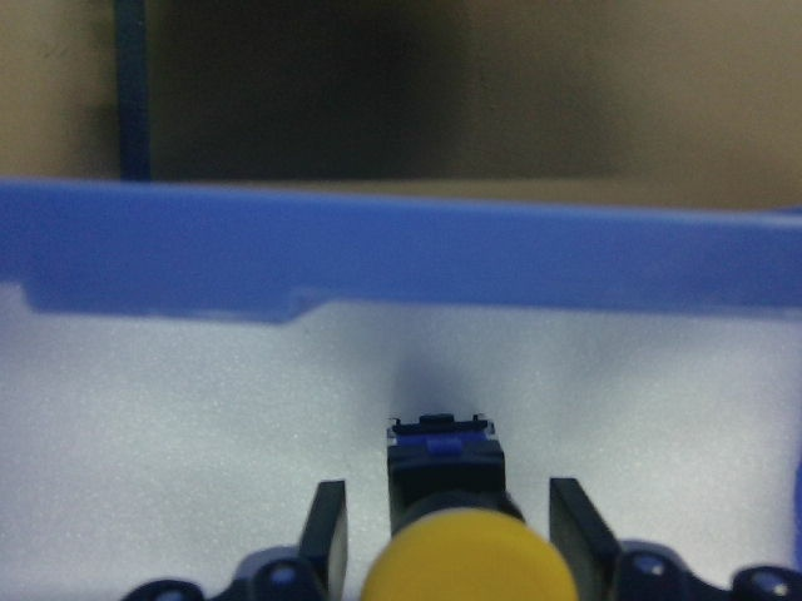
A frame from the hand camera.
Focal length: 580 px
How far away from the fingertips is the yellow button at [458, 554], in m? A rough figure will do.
0.06 metres
